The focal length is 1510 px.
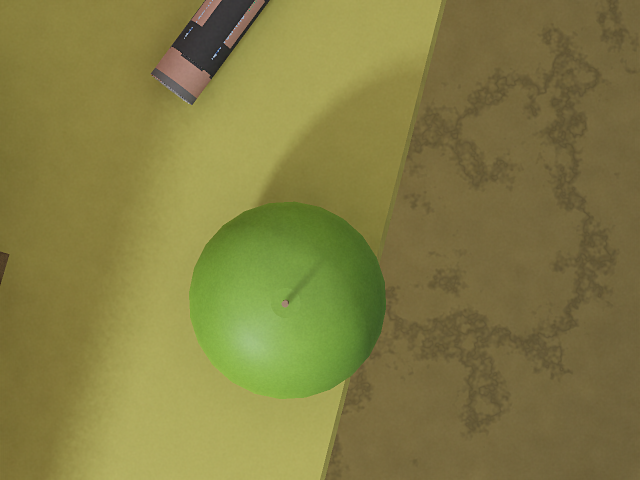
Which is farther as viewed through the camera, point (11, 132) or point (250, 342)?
point (11, 132)

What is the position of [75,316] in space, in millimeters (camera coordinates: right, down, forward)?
(-101, 32, 621)

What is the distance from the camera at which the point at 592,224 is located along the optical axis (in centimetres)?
136.1

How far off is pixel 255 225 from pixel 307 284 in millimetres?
32

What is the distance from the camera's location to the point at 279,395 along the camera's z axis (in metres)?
0.573

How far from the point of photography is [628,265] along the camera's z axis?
1361 millimetres

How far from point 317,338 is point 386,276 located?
80.9cm

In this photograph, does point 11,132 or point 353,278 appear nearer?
point 353,278

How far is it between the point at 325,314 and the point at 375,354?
2.664ft

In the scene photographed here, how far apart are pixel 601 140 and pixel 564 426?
0.261 m

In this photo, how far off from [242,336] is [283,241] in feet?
0.125

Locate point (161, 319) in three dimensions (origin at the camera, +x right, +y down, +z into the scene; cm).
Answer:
(-6.5, 3.3, 62.1)

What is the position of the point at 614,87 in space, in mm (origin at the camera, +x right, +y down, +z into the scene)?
(266, -138, 1362)

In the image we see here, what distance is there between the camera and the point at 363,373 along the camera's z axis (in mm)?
1360

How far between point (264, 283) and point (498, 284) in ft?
2.720

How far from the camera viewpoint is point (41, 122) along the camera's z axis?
2.041ft

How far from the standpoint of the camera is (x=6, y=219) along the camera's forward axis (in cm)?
62.2

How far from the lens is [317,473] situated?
2.037 ft

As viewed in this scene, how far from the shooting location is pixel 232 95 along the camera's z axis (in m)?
0.622

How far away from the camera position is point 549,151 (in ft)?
4.467
